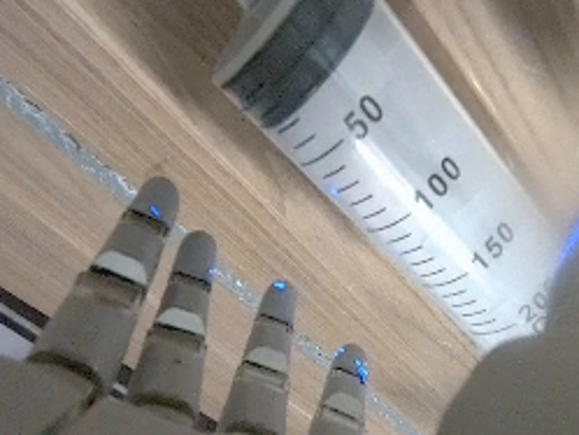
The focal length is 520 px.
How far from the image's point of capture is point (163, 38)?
0.21 meters

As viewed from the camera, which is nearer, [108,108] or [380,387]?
[108,108]

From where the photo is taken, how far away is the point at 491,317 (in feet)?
0.56

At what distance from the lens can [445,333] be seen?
283mm

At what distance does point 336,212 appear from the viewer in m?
0.24

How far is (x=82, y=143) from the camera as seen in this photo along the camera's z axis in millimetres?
274

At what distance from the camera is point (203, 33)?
0.657ft

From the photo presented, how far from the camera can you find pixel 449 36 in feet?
0.54

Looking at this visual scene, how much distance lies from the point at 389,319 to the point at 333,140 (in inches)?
6.81

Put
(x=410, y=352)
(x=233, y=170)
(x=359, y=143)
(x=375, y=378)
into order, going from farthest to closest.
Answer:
(x=375, y=378) > (x=410, y=352) > (x=233, y=170) > (x=359, y=143)

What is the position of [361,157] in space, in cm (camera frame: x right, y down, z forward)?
(2.0, -1.4, 14.5)

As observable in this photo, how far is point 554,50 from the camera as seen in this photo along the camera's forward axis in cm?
15.5

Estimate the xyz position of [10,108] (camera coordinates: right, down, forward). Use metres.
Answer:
(-0.133, -0.046, 0.276)

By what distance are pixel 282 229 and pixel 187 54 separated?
0.296ft

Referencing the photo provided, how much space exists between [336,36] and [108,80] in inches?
5.27

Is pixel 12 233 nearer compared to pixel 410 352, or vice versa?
pixel 410 352

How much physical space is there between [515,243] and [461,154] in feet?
0.11
